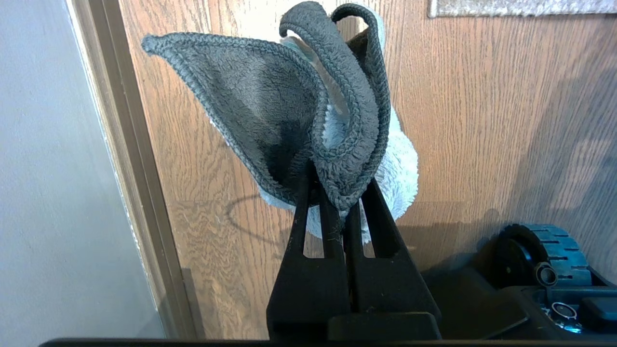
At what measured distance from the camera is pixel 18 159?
0.933 feet

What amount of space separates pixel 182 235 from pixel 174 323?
164mm

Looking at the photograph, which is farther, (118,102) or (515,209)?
(515,209)

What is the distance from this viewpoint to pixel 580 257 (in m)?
0.418

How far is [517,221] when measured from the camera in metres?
0.532

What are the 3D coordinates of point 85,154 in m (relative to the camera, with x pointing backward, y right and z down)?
(-0.367, -0.263, -0.029)

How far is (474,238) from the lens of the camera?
0.548 m

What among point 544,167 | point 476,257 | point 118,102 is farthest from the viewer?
point 476,257

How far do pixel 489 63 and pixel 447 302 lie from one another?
0.337 meters

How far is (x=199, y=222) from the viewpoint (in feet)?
1.772

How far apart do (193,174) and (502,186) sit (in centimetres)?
49.8

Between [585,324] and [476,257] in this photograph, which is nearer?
[585,324]

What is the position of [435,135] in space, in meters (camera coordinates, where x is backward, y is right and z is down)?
(-0.472, 0.191, -0.065)

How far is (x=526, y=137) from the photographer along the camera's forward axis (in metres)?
0.470

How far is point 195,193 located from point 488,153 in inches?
18.36

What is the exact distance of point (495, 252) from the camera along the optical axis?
1.744 ft

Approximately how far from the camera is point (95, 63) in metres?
0.368

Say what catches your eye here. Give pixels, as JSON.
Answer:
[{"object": "cloth", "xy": [288, 111]}]
